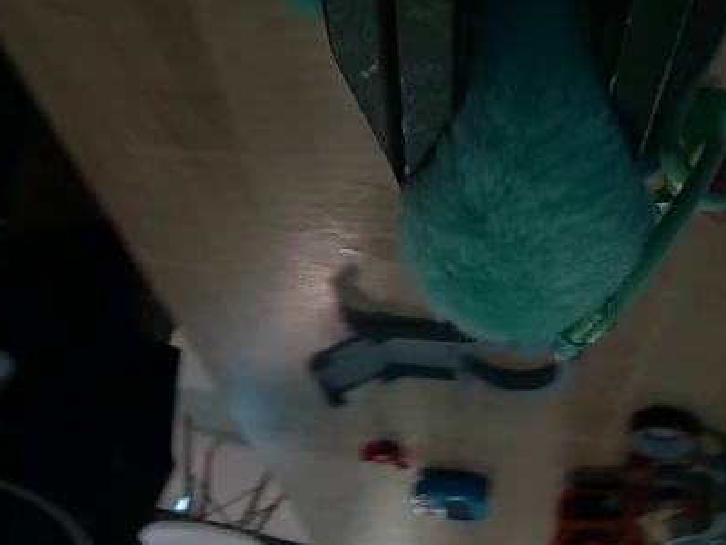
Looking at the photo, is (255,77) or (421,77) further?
(255,77)

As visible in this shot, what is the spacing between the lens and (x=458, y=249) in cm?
7.8

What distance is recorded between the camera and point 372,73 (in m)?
0.07

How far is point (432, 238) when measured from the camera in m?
0.08

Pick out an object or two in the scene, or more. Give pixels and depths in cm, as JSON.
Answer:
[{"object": "teal fluff", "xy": [525, 217], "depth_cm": 7.2}]

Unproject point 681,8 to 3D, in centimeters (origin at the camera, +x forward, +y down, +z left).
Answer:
(6.1, -2.3, -2.7)

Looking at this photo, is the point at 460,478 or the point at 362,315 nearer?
the point at 362,315

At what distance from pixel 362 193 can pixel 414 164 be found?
219 mm

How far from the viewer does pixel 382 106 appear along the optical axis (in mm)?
72

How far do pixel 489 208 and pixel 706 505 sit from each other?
0.45m

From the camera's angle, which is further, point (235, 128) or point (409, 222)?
point (235, 128)

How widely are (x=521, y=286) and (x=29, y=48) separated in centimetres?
24.0

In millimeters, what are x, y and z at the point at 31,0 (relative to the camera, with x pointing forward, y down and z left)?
(249, -87, 105)

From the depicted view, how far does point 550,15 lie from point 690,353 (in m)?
0.32

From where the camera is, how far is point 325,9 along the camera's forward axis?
0.07 meters

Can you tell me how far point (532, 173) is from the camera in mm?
70

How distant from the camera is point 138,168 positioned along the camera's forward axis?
1.021 ft

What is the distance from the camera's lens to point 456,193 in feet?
0.24
